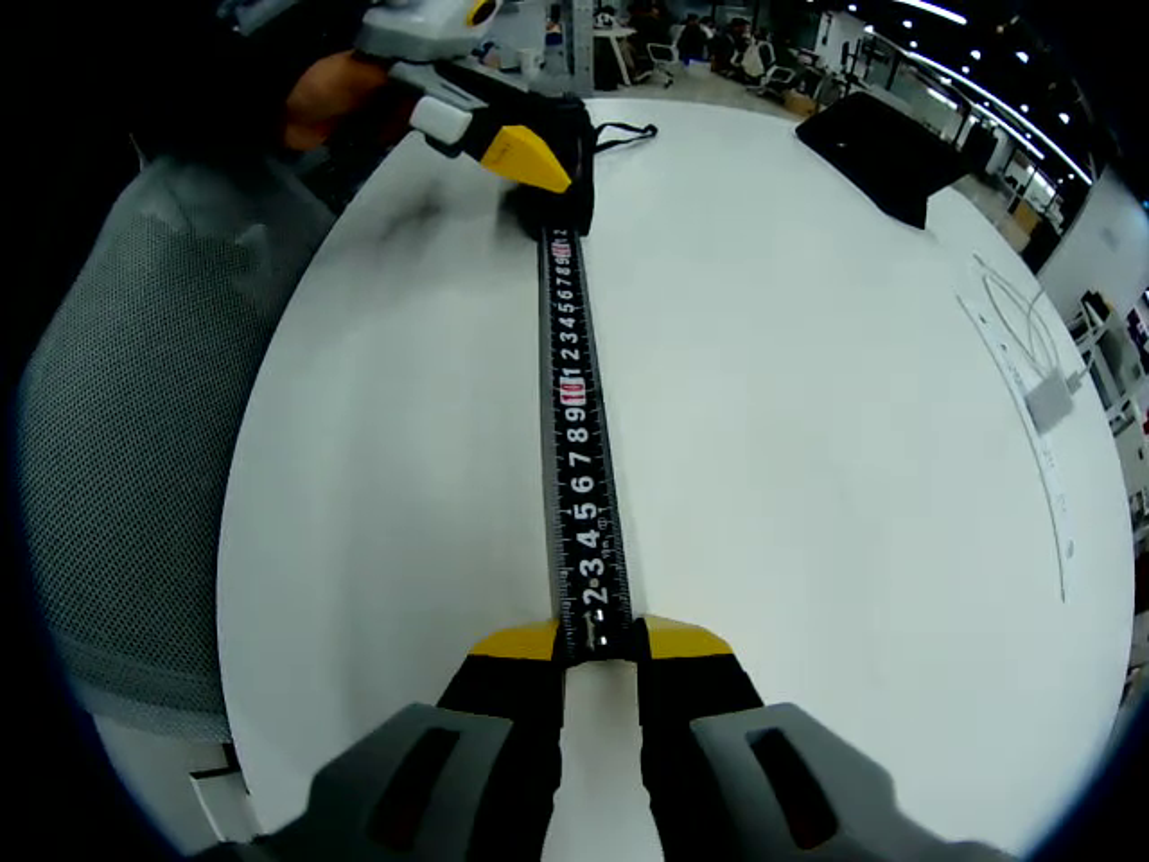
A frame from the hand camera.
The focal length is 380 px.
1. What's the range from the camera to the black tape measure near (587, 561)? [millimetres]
Approx. 120 millimetres.
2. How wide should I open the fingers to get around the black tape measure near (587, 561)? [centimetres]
Approx. 2.4 centimetres.
